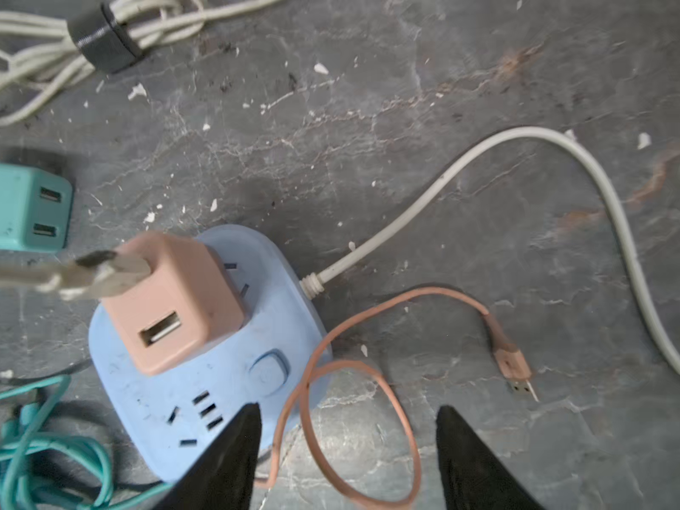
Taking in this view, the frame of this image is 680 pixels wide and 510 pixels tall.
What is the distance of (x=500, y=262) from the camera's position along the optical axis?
0.555 ft

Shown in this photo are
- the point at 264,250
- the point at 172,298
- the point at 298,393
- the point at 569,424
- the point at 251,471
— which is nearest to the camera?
the point at 251,471

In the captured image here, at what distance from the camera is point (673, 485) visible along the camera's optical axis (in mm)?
159

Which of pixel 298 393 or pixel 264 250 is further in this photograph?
pixel 264 250

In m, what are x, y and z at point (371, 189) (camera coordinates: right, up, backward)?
(0.019, 0.037, -0.173)

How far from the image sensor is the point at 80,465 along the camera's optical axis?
0.535ft

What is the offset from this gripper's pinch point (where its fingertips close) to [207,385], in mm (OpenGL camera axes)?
(-66, -6, -40)

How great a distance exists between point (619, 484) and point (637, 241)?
135 mm

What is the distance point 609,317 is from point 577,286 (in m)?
0.026

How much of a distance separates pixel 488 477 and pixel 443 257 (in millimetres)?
120

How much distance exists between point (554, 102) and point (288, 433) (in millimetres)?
249

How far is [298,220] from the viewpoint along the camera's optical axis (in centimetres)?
17.2

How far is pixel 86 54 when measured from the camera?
16.0 cm

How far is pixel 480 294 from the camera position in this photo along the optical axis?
168 mm

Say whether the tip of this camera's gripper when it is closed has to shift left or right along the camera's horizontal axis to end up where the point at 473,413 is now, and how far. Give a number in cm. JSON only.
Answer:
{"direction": "right", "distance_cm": 7.3}

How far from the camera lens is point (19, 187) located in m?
0.149

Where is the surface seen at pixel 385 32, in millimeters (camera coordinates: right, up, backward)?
(29, 132, -180)

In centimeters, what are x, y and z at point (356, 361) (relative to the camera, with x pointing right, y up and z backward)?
(0.9, -5.2, -14.9)

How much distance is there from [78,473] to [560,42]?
0.374m

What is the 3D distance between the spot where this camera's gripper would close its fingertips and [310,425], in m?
0.026

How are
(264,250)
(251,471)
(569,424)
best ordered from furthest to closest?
(569,424) > (264,250) > (251,471)

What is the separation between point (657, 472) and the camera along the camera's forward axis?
0.523 feet

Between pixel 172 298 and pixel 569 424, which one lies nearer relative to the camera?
pixel 172 298

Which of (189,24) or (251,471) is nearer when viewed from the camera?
(251,471)

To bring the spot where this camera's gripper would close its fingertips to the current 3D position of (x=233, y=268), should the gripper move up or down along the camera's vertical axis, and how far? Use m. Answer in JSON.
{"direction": "up", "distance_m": 0.045}

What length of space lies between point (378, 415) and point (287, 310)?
82mm

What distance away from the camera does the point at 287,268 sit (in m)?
0.145
